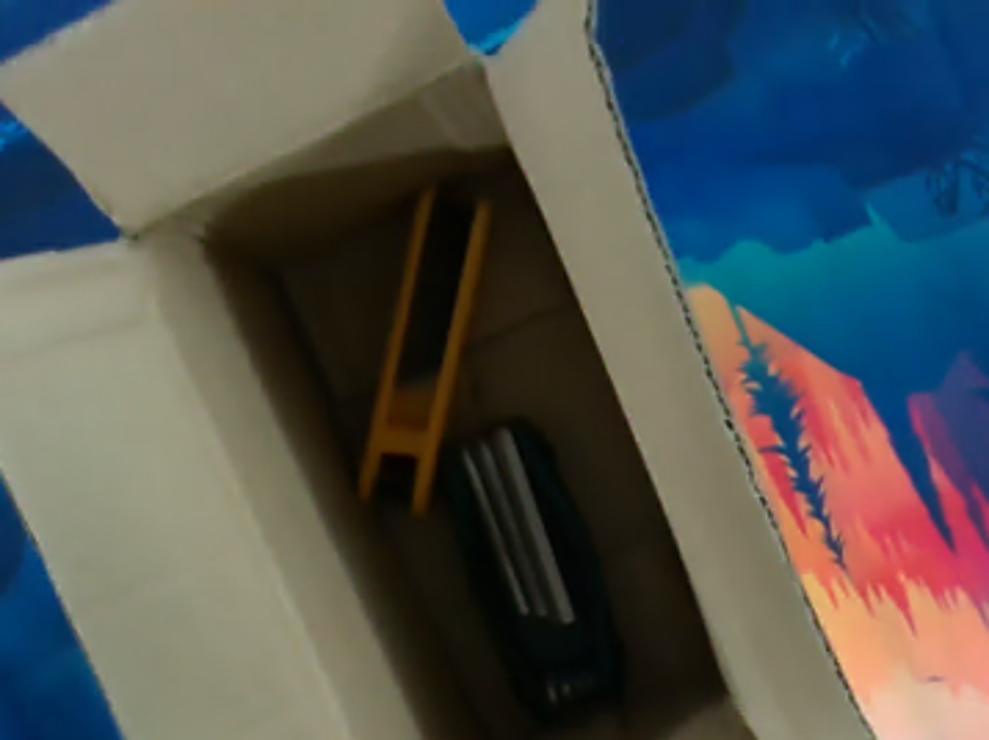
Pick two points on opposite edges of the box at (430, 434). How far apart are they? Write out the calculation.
Real size ~ 16.5 cm
Endpoints: (59, 584), (692, 329)
Apparent size = sqrt((692 - 59)**2 + (584 - 329)**2) = 682 px
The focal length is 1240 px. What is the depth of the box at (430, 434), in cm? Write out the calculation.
Depth = focal length * real size / apparent size = 1240 * 16.5 / 682 = 30.0 cm
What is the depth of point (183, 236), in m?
0.365
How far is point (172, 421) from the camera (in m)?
0.329
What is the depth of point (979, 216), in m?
0.475
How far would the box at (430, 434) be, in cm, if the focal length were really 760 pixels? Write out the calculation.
Depth = focal length * real size / apparent size = 760 * 16.5 / 682 = 18.4 cm
